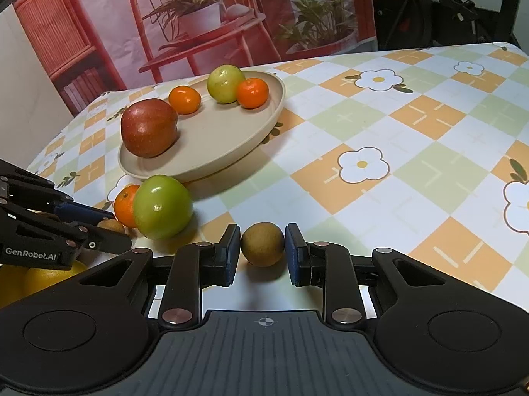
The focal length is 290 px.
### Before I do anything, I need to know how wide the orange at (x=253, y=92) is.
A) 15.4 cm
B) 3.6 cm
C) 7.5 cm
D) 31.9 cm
B) 3.6 cm

